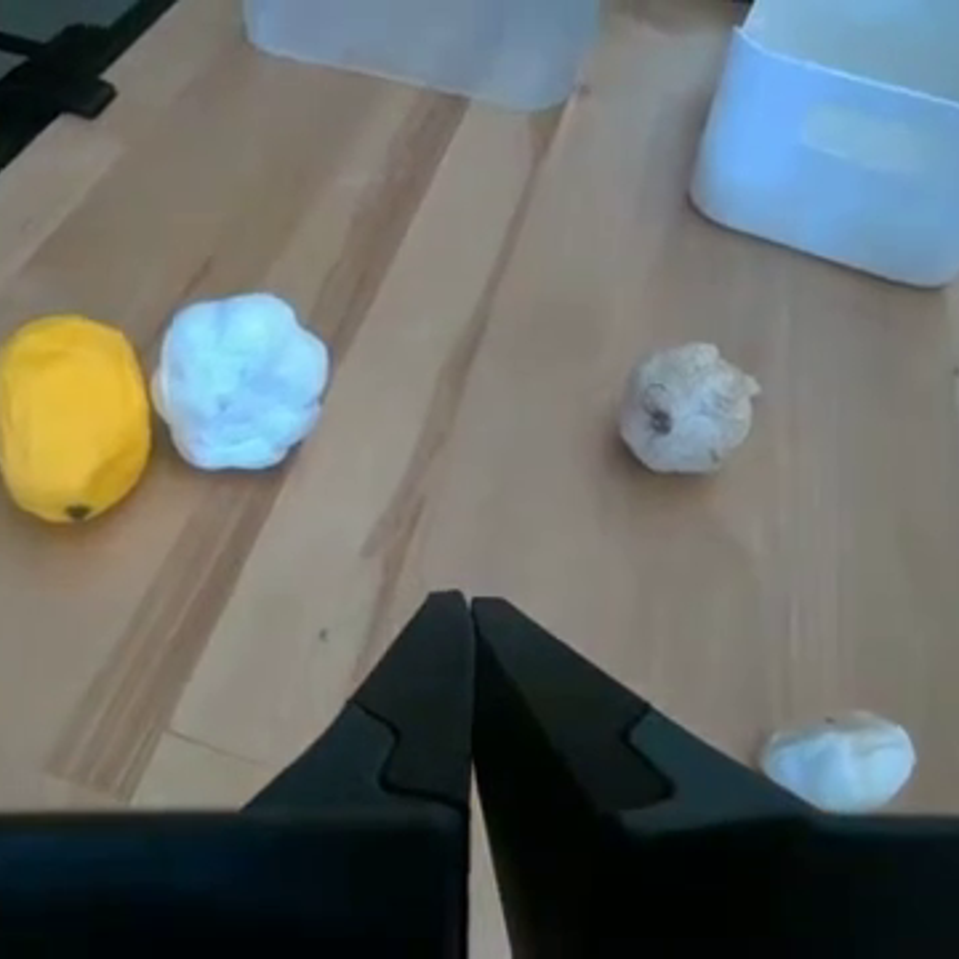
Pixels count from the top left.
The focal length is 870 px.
[request] False or true: from the camera, it is false that the yellow lemon located at 70,422 is right of the garlic bulb located at 691,390?
[reply] true
[request] If the gripper needs to retreat from the garlic bulb located at 691,390, does it go left or right from the camera's viewpoint?
[reply] left
